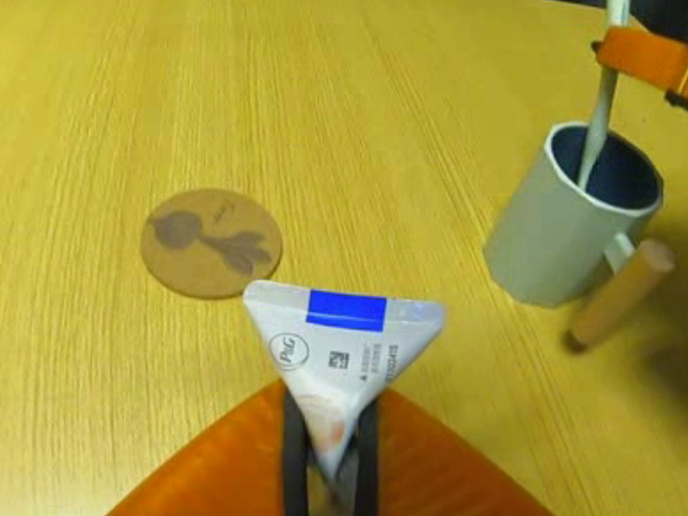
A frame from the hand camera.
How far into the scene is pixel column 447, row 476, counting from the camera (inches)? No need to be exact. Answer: Roughly 4 in.
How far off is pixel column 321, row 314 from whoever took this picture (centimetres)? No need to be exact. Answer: That's 15 cm.
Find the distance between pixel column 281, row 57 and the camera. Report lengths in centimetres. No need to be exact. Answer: 46 cm, roughly.
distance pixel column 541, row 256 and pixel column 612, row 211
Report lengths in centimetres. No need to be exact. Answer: They're about 6 cm apart.
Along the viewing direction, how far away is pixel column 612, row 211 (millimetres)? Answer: Estimated at 257 mm.
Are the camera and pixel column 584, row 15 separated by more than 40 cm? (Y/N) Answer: Y
